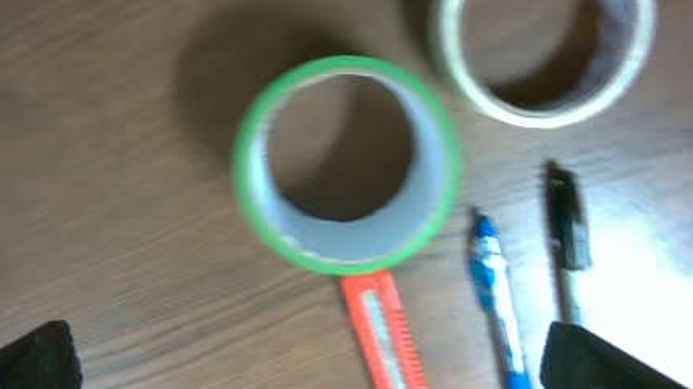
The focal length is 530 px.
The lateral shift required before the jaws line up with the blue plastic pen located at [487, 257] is 0.09 meters right.
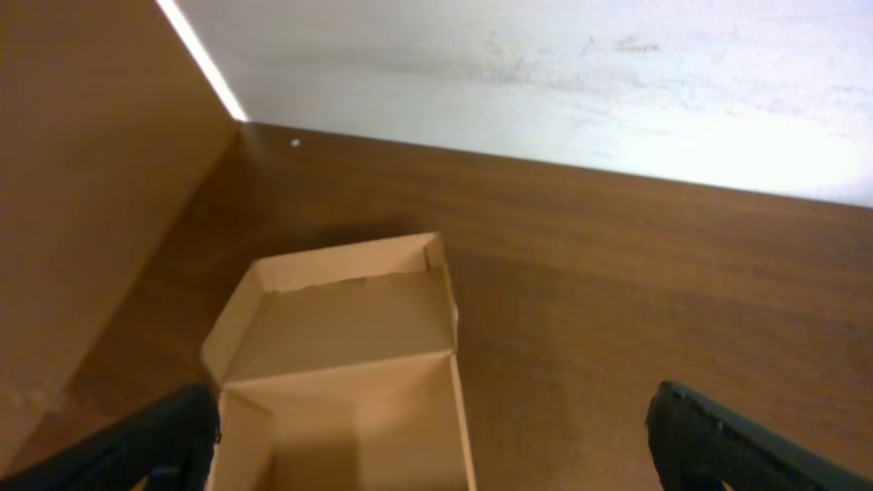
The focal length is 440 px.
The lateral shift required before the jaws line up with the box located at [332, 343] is 0.09 meters left.
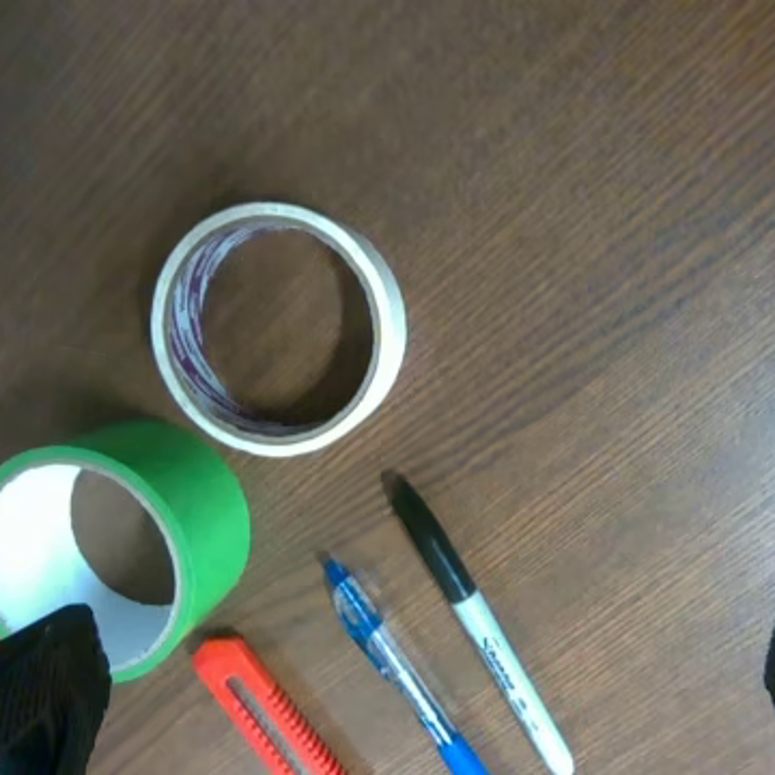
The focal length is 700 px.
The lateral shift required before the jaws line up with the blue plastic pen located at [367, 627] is 0.03 meters left.
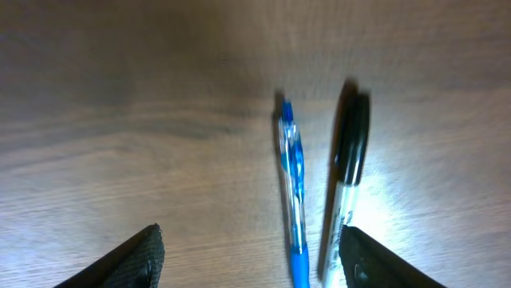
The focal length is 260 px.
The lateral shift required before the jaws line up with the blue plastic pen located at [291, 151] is 0.02 meters right.
